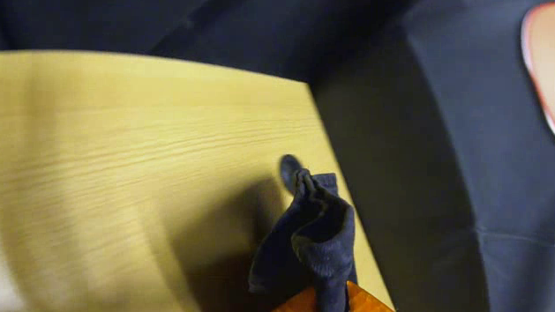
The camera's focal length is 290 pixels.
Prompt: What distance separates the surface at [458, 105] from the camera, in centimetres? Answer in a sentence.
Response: The surface at [458, 105] appears at a camera distance of 30.6cm.

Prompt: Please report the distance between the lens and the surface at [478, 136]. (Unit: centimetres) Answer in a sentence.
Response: Seen from the camera, the surface at [478, 136] lies at a depth of 29.8cm.

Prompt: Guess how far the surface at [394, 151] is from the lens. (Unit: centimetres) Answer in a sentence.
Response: Looking through the camera, the surface at [394, 151] is about 37.7cm away.

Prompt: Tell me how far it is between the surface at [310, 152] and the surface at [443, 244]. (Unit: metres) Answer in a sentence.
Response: The surface at [443, 244] lies at a distance from the surface at [310, 152] of about 0.256m.

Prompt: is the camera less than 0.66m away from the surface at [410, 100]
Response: yes

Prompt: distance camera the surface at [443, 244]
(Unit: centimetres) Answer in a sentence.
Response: Seen from the camera, the surface at [443, 244] lies at a depth of 34.8cm.

